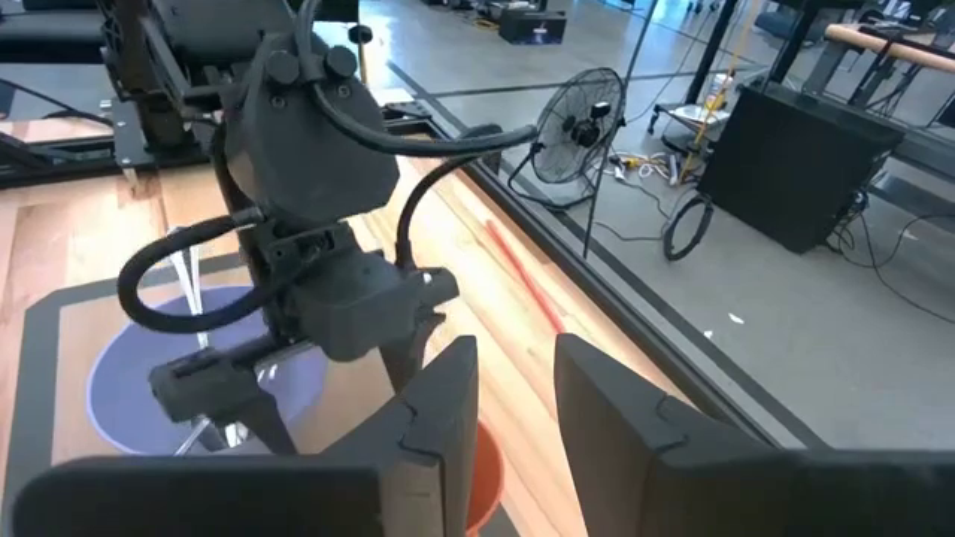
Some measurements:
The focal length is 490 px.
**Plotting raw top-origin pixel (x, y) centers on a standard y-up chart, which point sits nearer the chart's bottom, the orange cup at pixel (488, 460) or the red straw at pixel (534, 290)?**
The red straw.

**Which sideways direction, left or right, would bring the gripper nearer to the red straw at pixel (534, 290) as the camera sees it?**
Right.

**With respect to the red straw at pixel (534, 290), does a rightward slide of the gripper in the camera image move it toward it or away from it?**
Toward it.

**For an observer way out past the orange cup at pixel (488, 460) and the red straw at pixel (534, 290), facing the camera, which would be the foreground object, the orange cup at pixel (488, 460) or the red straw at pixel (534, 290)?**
The red straw.

